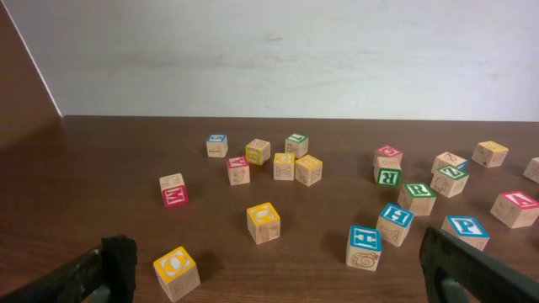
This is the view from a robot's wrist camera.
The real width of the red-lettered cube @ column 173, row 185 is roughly 3.0 cm.
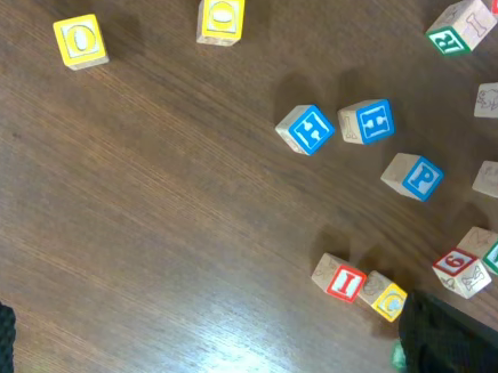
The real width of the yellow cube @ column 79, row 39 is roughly 3.1 cm.
